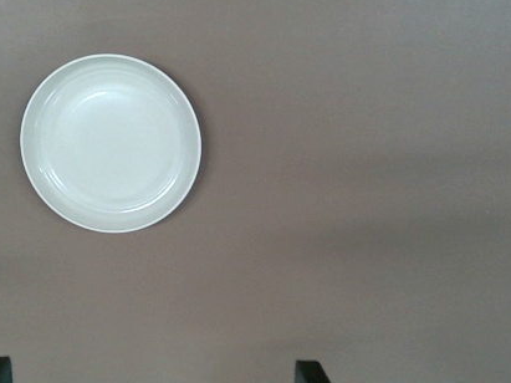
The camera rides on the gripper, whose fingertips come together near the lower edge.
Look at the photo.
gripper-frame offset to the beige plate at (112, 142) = 73mm left, then 75mm up, then 394mm forward
